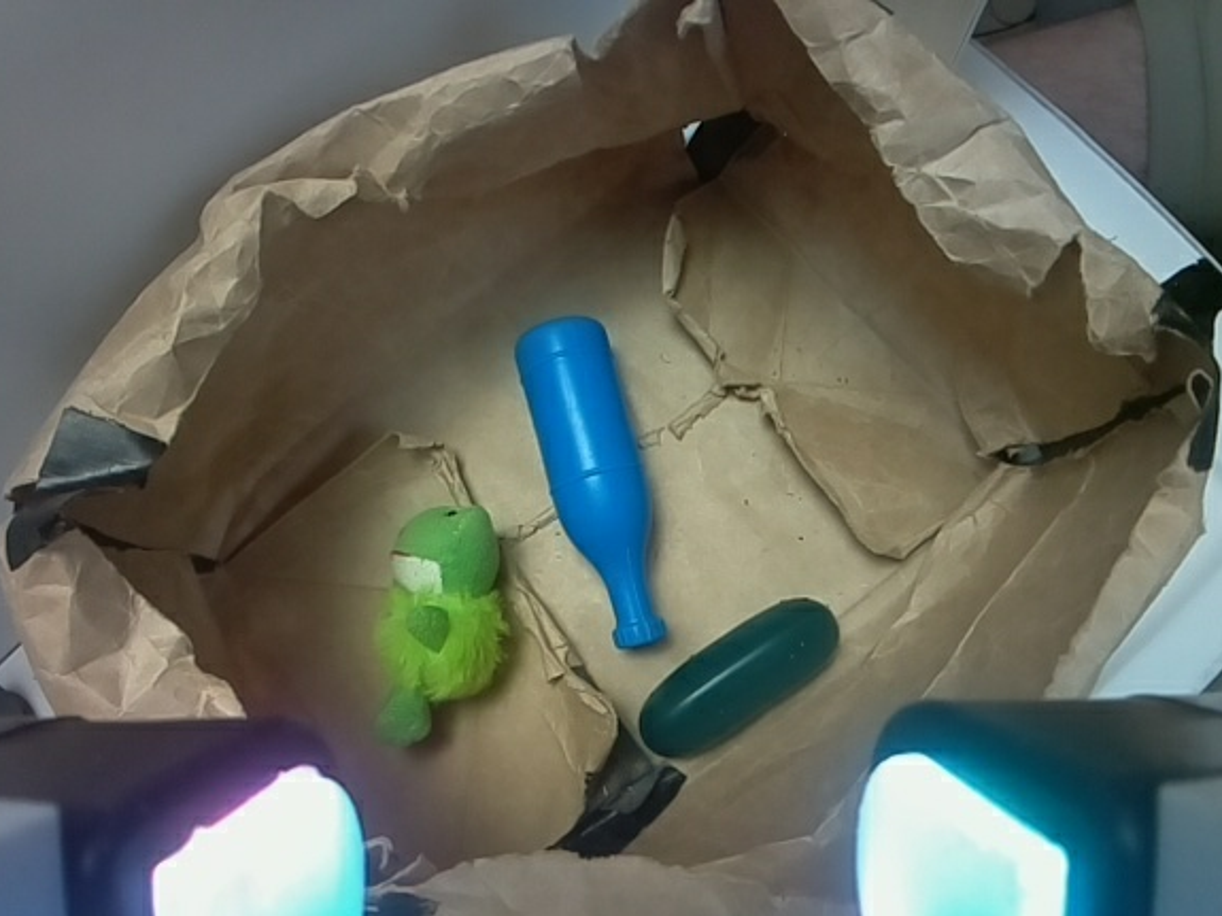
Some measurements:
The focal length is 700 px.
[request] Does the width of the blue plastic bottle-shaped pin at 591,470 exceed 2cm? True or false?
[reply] True
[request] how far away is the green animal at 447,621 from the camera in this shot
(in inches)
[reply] Approx. 8.5in
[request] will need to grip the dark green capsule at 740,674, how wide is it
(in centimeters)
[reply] Approx. 2.9cm
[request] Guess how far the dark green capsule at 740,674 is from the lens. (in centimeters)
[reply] Approx. 22.1cm
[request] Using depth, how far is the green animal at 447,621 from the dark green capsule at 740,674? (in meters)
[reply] Approx. 0.093m
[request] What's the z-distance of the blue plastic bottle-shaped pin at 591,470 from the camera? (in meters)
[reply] Approx. 0.226m
